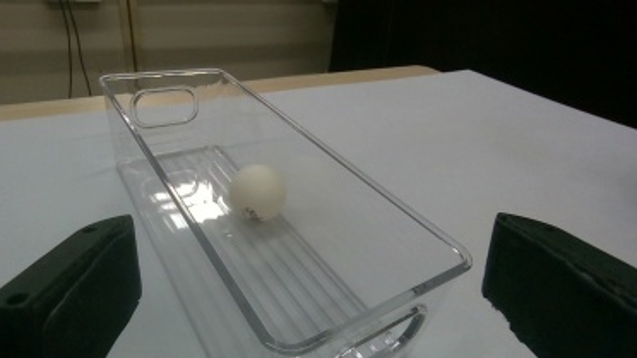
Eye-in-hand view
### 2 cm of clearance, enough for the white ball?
No.

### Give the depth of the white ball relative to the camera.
24.7 cm.

